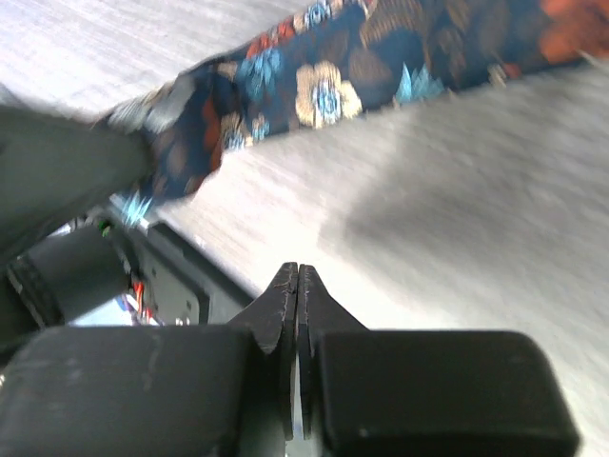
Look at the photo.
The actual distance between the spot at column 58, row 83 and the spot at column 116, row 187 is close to 22.7 cm.
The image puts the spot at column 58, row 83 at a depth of 27.0 cm.
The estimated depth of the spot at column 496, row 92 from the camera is 9.9 cm.
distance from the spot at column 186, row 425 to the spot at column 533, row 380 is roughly 2.9 cm
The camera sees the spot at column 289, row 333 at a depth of 8.0 cm.
